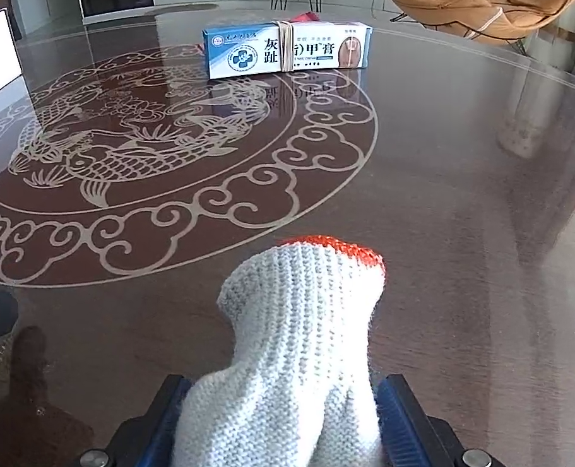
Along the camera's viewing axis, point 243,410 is 8.1 centimetres out.
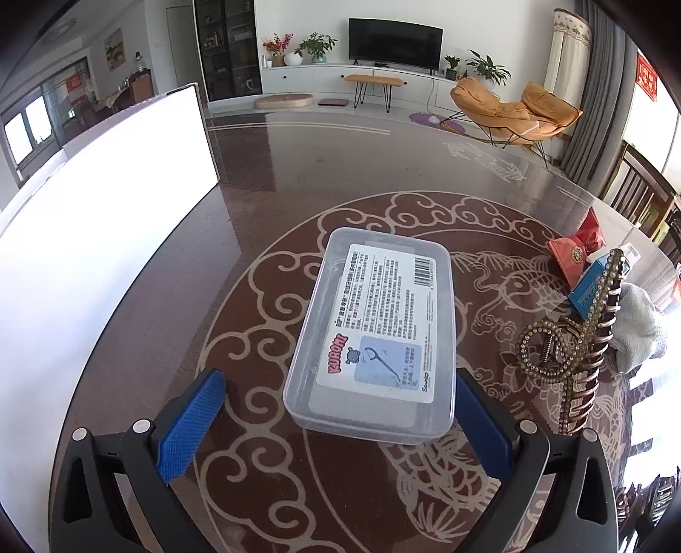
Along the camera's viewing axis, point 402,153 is 24.2 centimetres out.
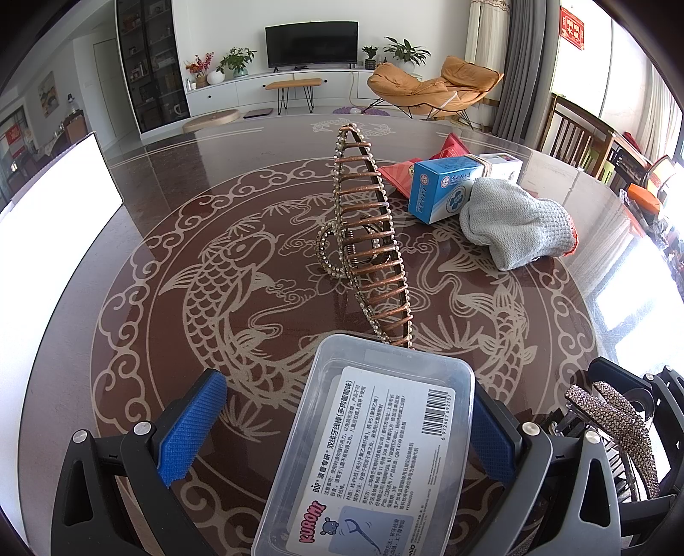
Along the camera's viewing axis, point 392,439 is 7.0 centimetres out.
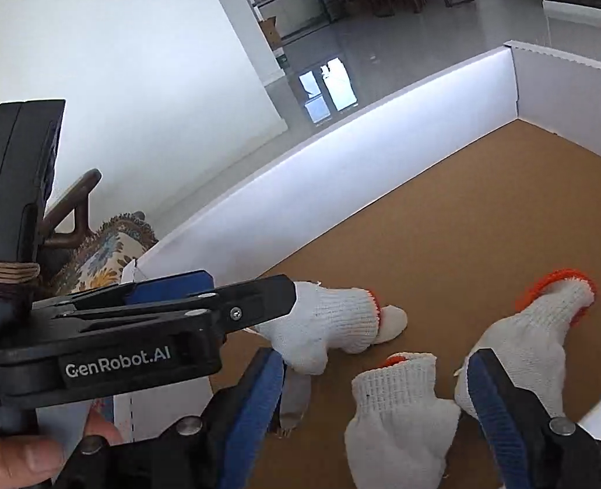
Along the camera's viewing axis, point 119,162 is 192.1 centimetres out.
